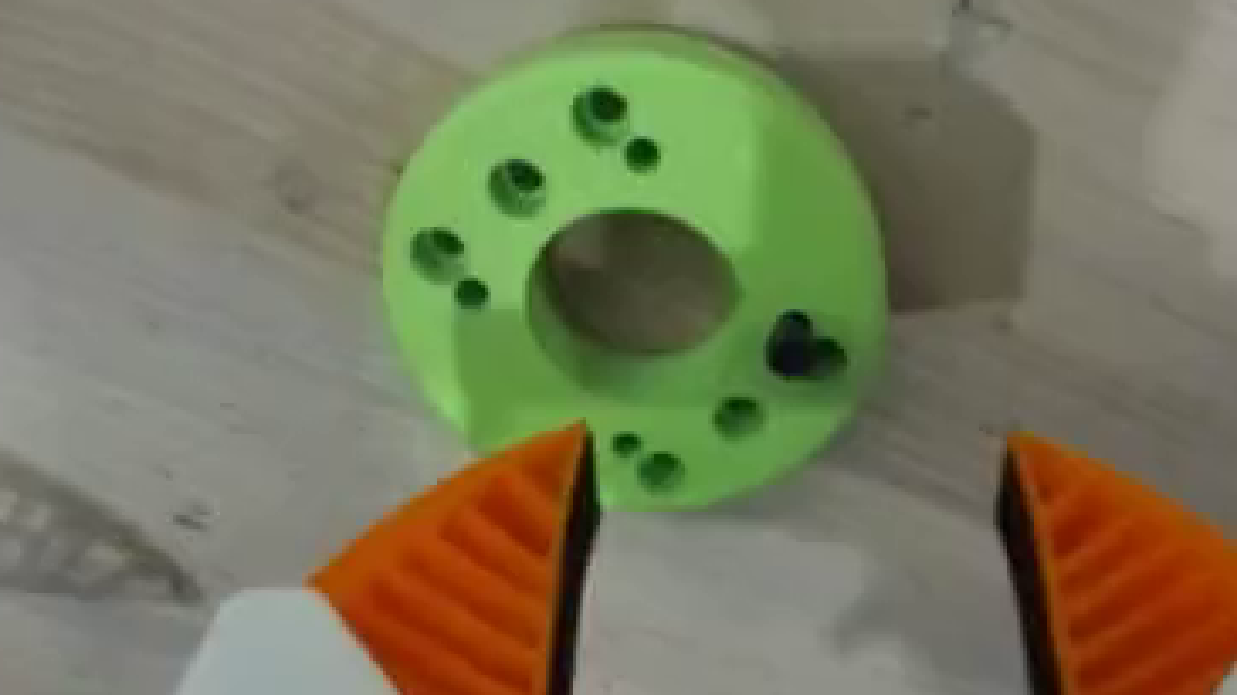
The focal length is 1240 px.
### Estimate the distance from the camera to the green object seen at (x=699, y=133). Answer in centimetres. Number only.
20.2

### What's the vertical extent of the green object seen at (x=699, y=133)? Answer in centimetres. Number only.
2.2

